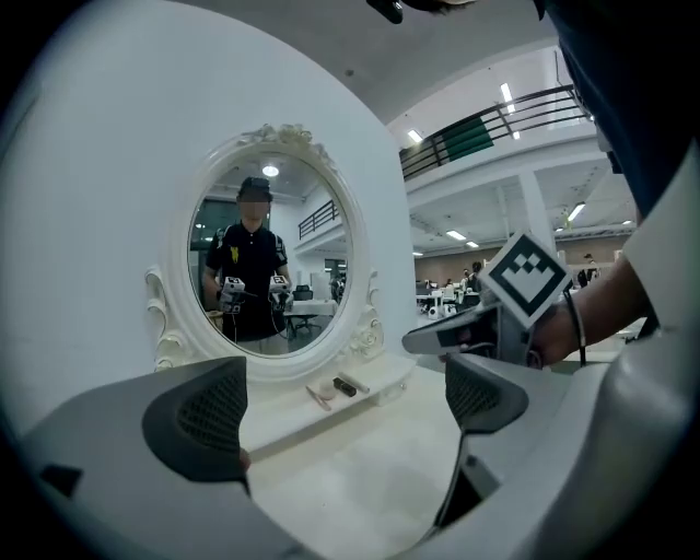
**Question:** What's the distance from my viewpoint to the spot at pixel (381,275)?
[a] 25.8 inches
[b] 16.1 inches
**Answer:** [a] 25.8 inches

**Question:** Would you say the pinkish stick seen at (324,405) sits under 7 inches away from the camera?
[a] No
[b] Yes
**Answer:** [a] No

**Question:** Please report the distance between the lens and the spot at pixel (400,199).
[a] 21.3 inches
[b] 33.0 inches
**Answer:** [b] 33.0 inches

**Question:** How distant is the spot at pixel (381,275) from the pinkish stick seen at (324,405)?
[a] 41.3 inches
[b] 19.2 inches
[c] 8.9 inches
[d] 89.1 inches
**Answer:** [b] 19.2 inches

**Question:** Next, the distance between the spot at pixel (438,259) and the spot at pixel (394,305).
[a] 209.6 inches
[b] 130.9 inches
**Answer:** [a] 209.6 inches

